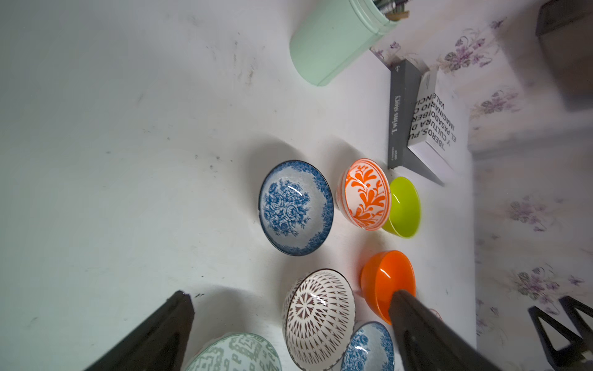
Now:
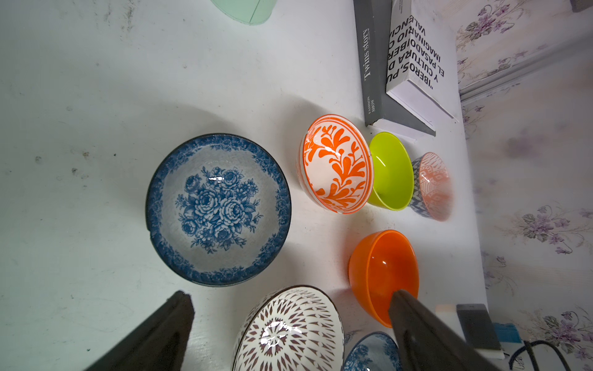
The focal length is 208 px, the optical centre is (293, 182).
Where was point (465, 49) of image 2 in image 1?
[479, 119]
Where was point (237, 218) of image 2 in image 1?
[293, 216]
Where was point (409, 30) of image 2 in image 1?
[431, 104]
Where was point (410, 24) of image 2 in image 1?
[433, 100]
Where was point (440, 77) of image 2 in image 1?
[452, 142]
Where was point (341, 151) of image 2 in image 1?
[368, 185]
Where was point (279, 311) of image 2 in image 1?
[311, 288]
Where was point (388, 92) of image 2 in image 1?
[409, 146]
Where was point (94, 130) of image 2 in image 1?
[223, 143]
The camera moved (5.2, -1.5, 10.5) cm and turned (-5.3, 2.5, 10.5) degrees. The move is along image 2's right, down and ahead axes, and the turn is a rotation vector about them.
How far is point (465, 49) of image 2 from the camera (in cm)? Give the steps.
In image 1: (479, 119)
Lens distortion: small, but non-square pixels can throw off triangulation
Estimated depth ~ 58.0 cm
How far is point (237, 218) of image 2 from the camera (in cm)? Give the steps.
In image 1: (293, 216)
Lens distortion: small
Corrected for the turn = (293, 216) rotated by (5.3, -2.5, -10.5) degrees = (288, 197)
Disparity in x = 288 - 237 = 51 px
Pixels from centre = 288 - 293 = -5 px
Depth = (focal length * move right - pixels from centre * move ahead) / disparity = (208 * 5.2 - (-5) * 10.5) / 51 = (1081.6 - (-52.5)) / 51 = 1134.1 / 51 = 22.2 cm
